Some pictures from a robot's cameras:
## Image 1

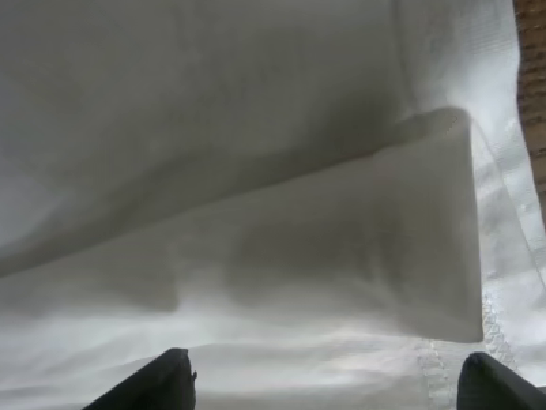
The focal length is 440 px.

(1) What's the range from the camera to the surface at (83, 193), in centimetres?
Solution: 13.6 centimeters.
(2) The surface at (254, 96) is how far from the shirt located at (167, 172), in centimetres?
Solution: 3.4 centimeters.
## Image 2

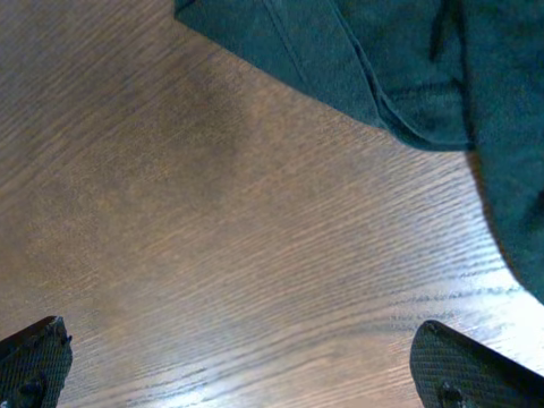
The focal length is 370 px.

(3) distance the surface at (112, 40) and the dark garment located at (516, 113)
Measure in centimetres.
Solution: 18.8 centimeters.
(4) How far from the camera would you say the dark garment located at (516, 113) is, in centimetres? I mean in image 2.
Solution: 15.7 centimeters.
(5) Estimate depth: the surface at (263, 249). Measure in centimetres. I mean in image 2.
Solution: 19.7 centimeters.
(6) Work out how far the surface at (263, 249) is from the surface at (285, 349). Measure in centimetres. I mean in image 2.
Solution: 6.1 centimeters.
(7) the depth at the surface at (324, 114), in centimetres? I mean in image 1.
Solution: 10.2 centimeters.
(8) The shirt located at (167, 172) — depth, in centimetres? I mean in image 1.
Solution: 12.3 centimeters.
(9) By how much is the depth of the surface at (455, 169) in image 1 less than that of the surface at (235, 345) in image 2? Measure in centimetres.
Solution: 11.9 centimeters.
